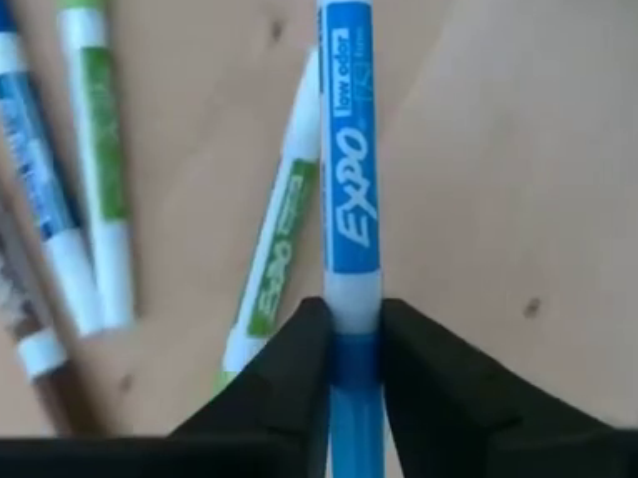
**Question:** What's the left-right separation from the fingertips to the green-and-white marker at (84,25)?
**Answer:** left: 6.7 centimetres

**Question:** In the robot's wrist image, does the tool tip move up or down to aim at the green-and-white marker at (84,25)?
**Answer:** up

